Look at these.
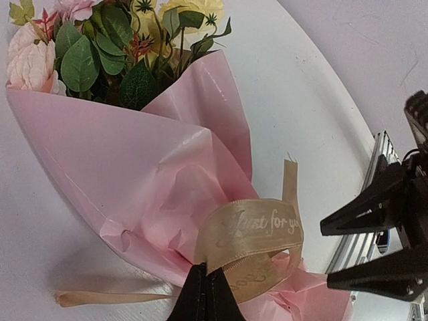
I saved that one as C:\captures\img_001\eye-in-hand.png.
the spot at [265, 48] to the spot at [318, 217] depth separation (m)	0.074
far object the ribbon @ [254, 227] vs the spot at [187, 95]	spot at [187, 95]
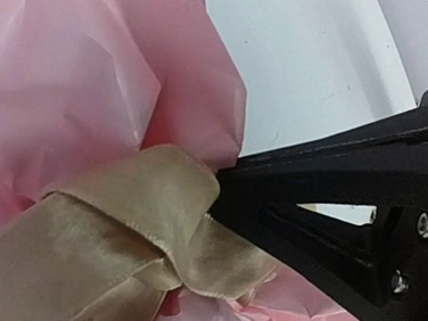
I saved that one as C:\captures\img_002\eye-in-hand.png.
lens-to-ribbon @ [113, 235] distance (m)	0.094
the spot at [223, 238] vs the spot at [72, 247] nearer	spot at [72, 247]
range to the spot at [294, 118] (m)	0.305
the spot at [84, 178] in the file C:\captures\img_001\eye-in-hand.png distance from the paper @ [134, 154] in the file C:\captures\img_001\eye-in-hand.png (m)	0.033
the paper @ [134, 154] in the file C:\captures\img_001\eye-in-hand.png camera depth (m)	0.123
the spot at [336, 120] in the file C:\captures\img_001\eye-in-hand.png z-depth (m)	0.421
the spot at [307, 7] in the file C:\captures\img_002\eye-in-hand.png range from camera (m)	0.353
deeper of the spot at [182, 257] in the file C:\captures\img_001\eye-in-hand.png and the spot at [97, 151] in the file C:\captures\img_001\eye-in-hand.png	spot at [182, 257] in the file C:\captures\img_001\eye-in-hand.png
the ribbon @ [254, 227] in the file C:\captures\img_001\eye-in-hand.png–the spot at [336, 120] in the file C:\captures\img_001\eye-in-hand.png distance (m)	0.423
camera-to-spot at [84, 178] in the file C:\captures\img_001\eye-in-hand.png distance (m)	0.118
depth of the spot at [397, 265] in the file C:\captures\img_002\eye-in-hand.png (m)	0.099
